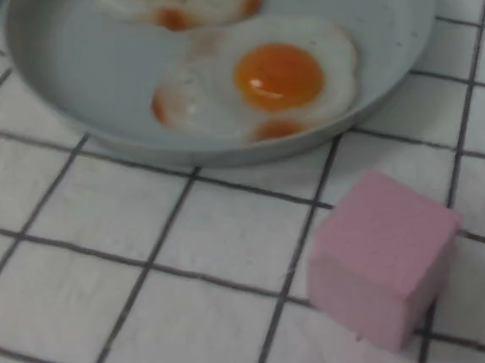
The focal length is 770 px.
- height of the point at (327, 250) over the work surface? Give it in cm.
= 3.2
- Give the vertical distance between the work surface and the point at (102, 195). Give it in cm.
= 0.0
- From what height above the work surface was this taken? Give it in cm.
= 22.7
